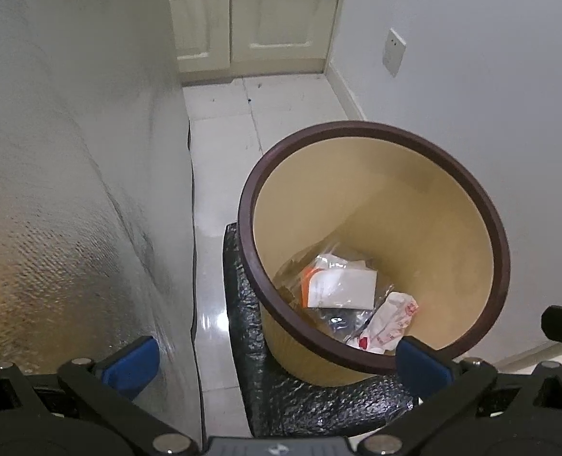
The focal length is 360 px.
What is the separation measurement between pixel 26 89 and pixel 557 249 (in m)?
0.633

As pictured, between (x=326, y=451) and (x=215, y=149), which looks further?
(x=215, y=149)

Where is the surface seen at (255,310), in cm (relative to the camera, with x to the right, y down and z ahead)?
(-3.7, 12.0, 50.9)

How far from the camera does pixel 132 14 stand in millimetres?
374

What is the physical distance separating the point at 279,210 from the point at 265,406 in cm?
28.0

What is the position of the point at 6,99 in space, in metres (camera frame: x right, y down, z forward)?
(-0.114, -0.057, 0.110)

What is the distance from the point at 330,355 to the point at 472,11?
65.0cm

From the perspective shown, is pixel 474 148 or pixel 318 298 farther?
pixel 474 148

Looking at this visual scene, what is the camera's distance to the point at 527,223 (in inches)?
19.51

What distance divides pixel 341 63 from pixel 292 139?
937 mm

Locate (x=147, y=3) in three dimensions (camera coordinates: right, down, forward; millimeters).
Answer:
(-219, -382, 483)

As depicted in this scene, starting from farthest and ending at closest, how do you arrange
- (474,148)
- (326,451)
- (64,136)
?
(474,148) → (64,136) → (326,451)

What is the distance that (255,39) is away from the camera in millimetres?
1069

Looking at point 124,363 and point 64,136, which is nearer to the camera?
point 124,363

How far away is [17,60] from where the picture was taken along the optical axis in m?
0.116

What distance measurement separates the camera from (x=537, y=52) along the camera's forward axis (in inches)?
15.58

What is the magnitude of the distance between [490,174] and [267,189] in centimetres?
47.8

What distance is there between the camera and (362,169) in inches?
15.63

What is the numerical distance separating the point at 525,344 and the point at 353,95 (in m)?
0.872

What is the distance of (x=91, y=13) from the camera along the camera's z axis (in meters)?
0.222

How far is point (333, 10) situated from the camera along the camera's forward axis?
102.0 centimetres

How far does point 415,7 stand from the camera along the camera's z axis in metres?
0.666

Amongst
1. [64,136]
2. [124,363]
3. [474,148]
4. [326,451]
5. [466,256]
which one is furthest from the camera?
[474,148]
